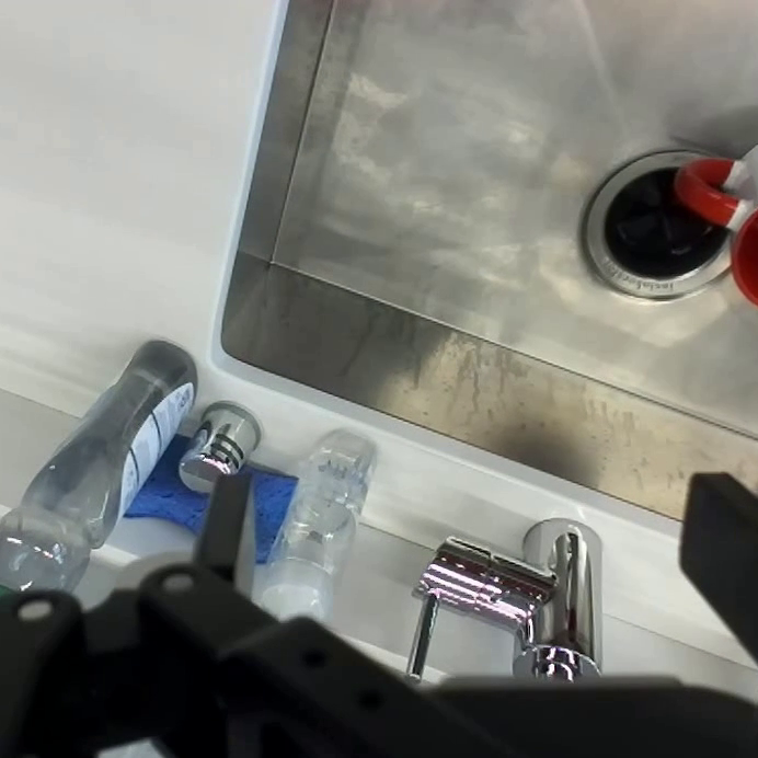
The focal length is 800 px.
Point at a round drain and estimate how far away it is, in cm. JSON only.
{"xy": [653, 248], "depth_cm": 61.4}
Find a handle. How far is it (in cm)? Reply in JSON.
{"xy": [707, 176], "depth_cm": 51.5}
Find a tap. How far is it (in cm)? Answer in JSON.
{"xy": [531, 595], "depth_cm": 50.1}
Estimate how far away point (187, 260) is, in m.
0.512
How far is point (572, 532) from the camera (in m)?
0.552
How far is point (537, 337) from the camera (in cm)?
68.1
